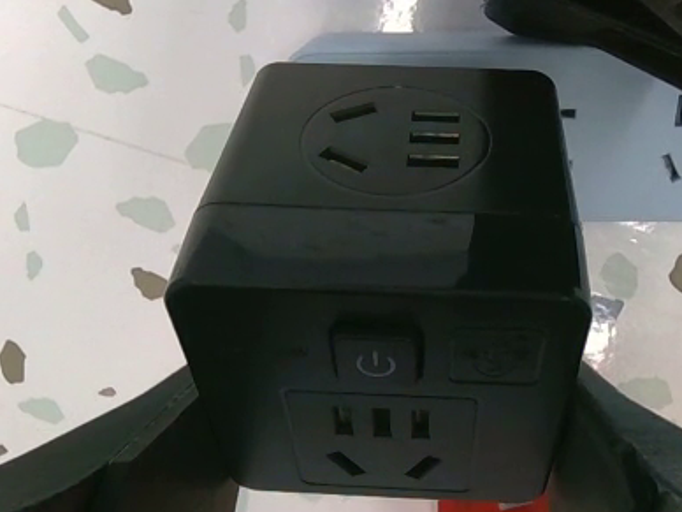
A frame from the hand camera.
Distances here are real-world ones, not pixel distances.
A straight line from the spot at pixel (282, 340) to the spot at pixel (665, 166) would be 11.7 cm long.
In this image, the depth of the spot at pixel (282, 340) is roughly 9.9 cm.
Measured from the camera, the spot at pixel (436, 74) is 12.6 cm away.
